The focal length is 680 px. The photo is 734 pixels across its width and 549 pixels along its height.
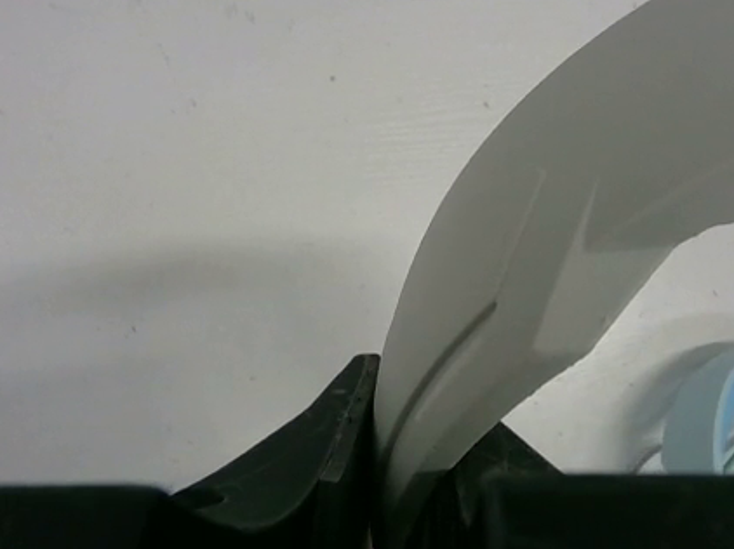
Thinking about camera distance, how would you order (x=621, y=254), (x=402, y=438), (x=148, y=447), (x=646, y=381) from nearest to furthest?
1. (x=621, y=254)
2. (x=402, y=438)
3. (x=148, y=447)
4. (x=646, y=381)

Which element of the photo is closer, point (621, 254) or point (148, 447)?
point (621, 254)

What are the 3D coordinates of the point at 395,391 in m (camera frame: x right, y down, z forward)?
(0.004, 0.017, 0.095)

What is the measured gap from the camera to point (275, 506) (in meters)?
0.069

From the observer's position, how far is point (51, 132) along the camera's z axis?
41.2 cm

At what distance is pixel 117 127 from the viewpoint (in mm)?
419

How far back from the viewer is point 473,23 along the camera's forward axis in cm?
47.4

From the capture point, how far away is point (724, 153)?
0.060 meters

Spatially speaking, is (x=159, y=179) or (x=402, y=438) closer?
(x=402, y=438)

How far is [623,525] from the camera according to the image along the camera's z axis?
32 mm

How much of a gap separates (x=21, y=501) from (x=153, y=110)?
16.47 inches

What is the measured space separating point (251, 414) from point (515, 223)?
360 mm

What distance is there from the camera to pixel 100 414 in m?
0.398

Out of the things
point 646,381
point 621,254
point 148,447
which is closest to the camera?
point 621,254

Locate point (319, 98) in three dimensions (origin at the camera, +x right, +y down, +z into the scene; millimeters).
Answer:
(-30, -113, 445)

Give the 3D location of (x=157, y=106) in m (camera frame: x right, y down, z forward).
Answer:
(-0.125, -0.101, 0.425)

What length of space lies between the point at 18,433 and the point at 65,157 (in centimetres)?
15.8

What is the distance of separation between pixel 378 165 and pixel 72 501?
421mm

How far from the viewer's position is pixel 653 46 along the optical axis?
7.1 cm

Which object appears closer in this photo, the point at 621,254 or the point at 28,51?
the point at 621,254

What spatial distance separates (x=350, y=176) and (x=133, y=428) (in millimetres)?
200

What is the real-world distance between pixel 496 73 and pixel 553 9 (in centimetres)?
7.2

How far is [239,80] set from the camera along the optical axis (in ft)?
1.431
